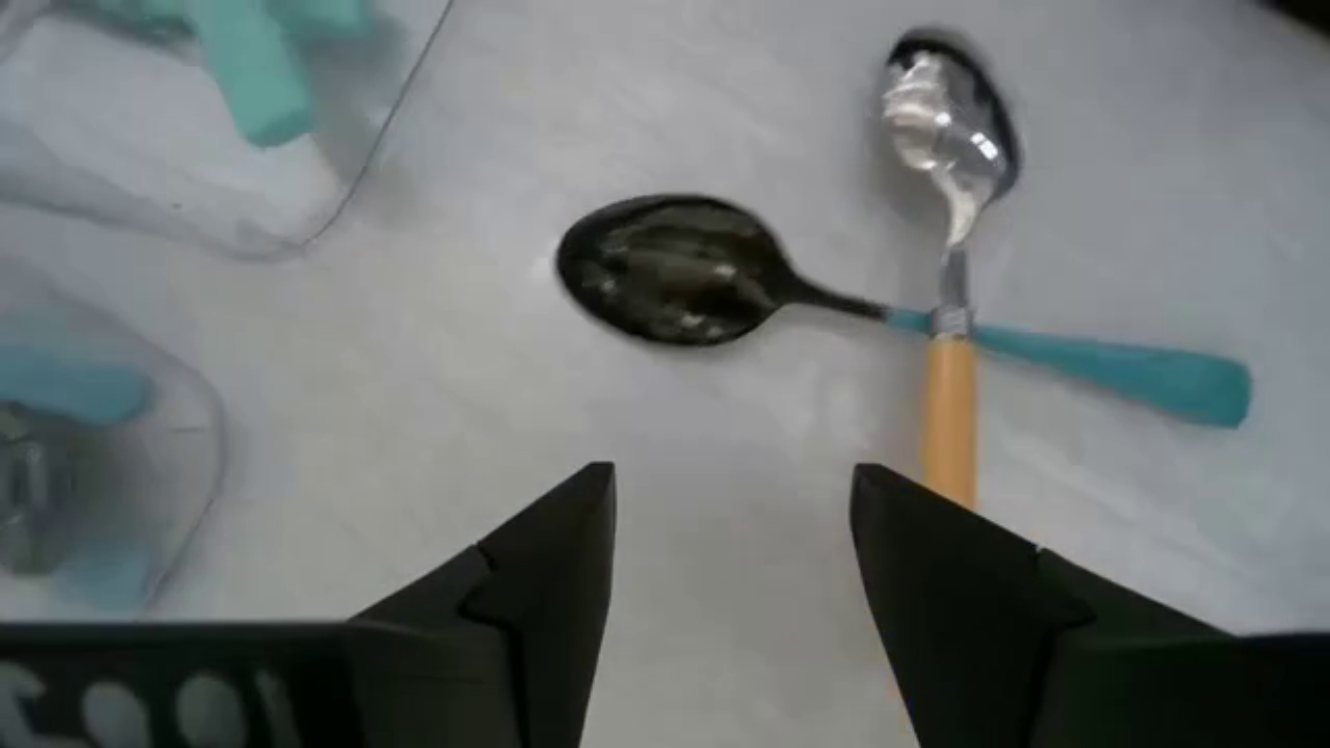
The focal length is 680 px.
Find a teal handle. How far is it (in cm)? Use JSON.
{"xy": [1185, 383], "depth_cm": 19.5}
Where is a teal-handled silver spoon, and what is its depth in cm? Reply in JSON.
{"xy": [676, 269], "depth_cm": 19.2}
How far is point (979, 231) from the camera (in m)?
0.201
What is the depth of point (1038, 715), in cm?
6.0
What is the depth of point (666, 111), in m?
0.205
